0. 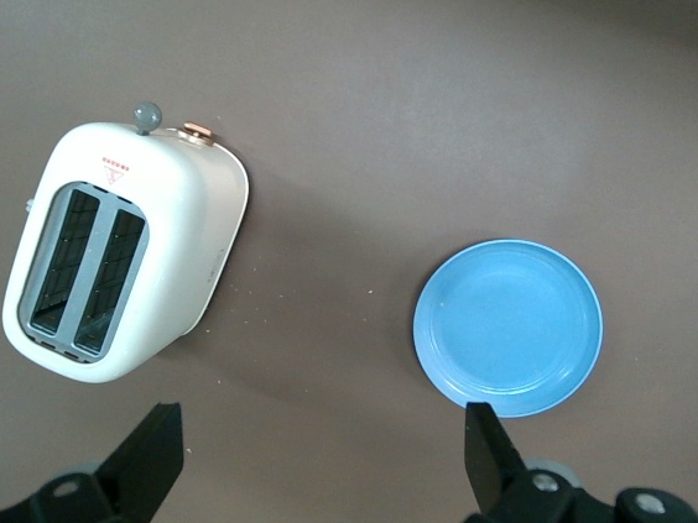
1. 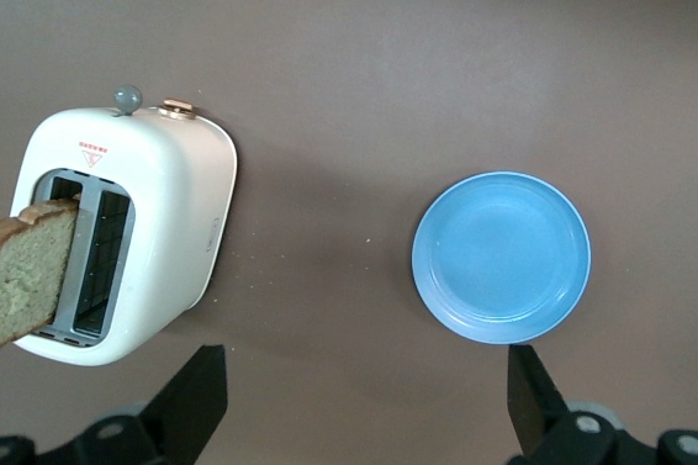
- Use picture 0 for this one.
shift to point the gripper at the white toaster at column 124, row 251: left 19.6 cm, up 2.1 cm
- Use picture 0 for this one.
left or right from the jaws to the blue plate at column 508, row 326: right
